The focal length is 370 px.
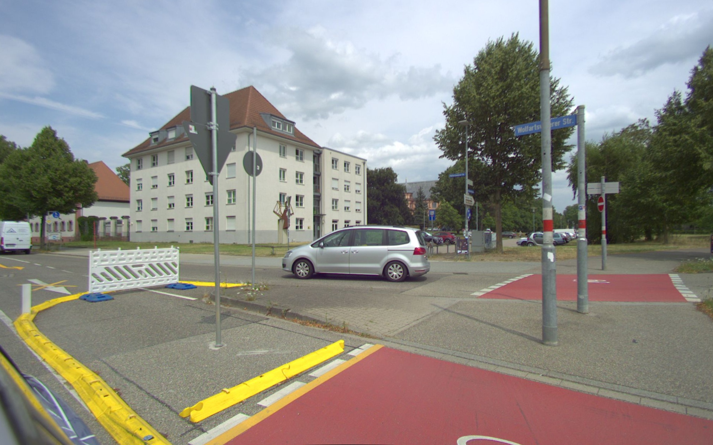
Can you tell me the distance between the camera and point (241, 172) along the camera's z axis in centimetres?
3781

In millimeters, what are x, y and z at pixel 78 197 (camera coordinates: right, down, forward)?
(-25923, -2188, 35218)

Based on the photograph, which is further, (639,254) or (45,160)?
(45,160)

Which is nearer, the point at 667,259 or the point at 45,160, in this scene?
the point at 667,259

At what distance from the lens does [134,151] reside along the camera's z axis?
50.1m

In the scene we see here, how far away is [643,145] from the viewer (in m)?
35.5

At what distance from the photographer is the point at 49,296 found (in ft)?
29.3

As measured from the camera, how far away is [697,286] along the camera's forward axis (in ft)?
30.5

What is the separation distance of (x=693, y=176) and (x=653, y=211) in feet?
44.2

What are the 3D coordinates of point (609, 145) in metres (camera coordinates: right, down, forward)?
(23.49, -6.70, 33.64)

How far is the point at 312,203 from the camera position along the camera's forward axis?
46.2 meters

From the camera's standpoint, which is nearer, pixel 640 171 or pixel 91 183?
pixel 640 171

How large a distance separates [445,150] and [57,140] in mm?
36381

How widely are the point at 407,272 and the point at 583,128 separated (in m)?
5.66

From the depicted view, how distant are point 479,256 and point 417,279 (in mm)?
11811

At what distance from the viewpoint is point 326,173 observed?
4865 cm

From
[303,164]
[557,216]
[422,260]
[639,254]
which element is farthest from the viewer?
[303,164]

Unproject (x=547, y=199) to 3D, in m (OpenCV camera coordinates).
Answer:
(2.47, -0.27, 4.66)

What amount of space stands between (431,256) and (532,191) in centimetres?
1195

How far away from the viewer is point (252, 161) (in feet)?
28.2

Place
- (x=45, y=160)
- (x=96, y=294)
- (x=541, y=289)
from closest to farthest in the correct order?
(x=96, y=294) < (x=541, y=289) < (x=45, y=160)

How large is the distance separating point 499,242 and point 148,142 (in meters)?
46.7

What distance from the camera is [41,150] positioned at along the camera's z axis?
1338 inches
